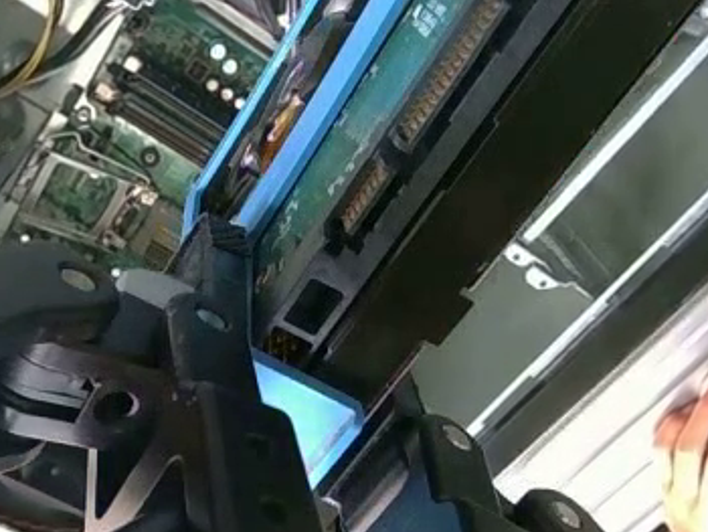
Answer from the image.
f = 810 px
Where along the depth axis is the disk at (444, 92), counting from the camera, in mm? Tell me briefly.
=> From the lens, the disk at (444, 92) is about 120 mm away.
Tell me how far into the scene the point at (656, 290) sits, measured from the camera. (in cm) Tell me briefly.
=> Relative to the camera, the point at (656, 290) sits at a depth of 34.9 cm.
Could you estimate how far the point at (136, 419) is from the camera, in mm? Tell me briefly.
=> The depth of the point at (136, 419) is 104 mm.
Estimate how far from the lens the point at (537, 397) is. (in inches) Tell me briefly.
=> From the viewpoint of this photo, the point at (537, 397) is 14.4 in away.
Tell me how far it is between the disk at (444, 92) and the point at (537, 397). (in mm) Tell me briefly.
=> From the disk at (444, 92) to the point at (537, 397) it is 268 mm.
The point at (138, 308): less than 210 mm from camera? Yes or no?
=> Yes
